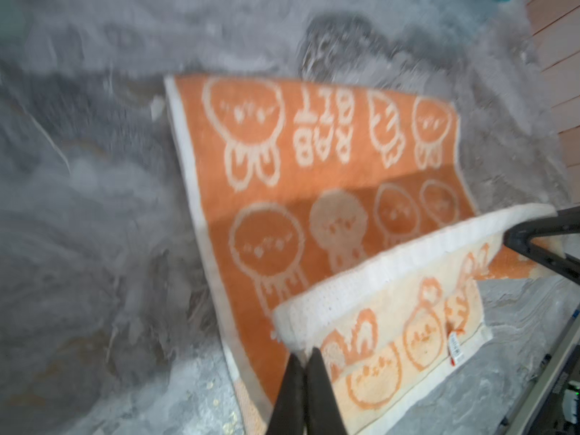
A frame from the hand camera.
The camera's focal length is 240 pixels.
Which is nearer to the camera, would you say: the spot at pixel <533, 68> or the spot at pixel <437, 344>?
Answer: The spot at pixel <437, 344> sits closer.
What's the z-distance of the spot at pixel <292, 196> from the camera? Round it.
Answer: Maybe 7 in.
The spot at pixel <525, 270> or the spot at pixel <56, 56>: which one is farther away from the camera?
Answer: The spot at pixel <525, 270>, by depth.
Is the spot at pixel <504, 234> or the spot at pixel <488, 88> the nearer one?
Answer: The spot at pixel <504, 234> is nearer.
